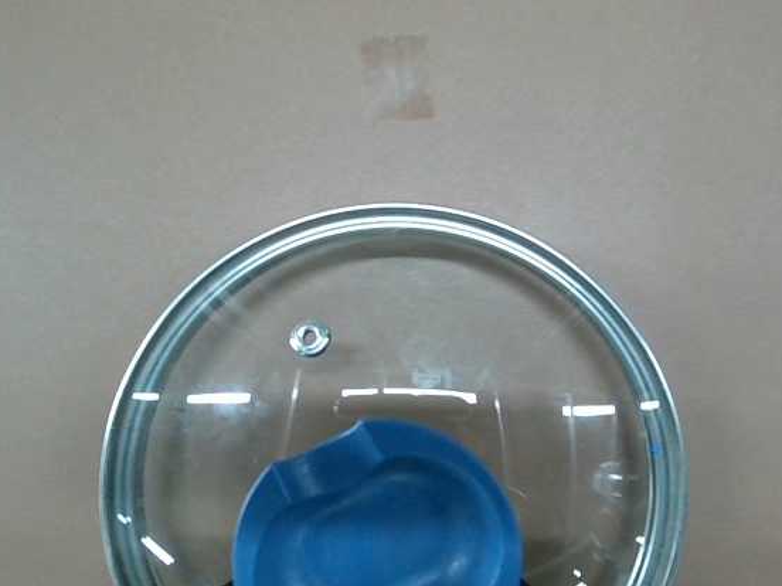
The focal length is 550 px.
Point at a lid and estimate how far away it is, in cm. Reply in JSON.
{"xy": [435, 317], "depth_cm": 17.7}
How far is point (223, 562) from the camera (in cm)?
17.9
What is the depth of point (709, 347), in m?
0.184
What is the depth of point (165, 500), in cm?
17.8
